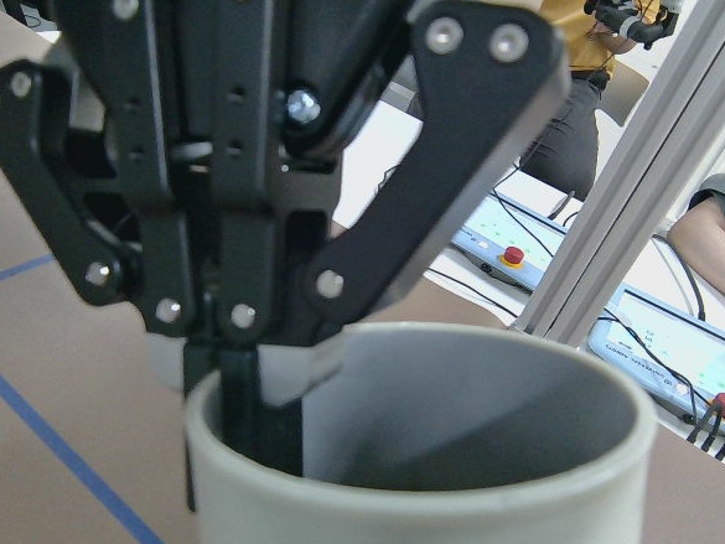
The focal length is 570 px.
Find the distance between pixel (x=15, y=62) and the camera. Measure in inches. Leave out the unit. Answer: 4.9
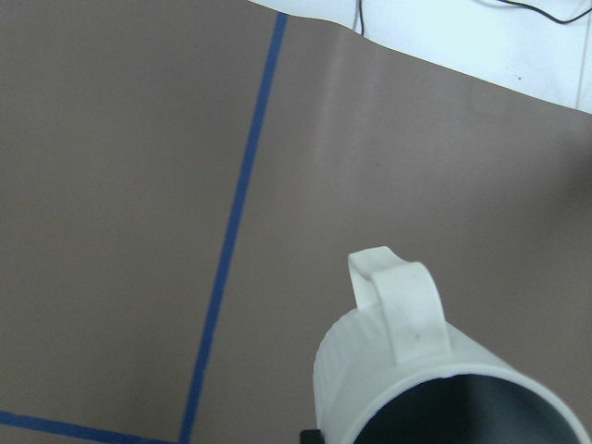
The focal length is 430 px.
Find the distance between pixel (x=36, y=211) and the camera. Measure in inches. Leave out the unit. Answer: 14.5
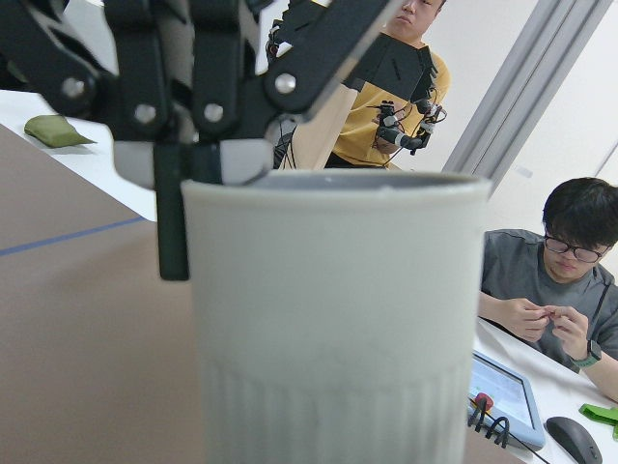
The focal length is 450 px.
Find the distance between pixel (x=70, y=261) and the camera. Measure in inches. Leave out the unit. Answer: 21.3
